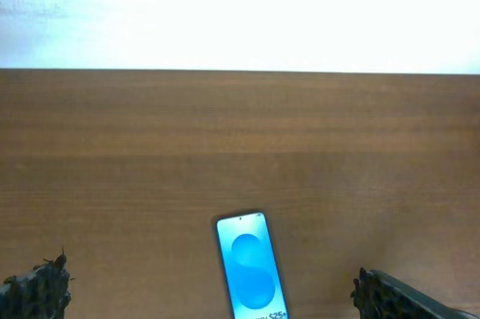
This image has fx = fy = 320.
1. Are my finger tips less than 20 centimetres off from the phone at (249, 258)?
No
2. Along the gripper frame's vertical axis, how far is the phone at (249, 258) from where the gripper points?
Down 23.6 centimetres
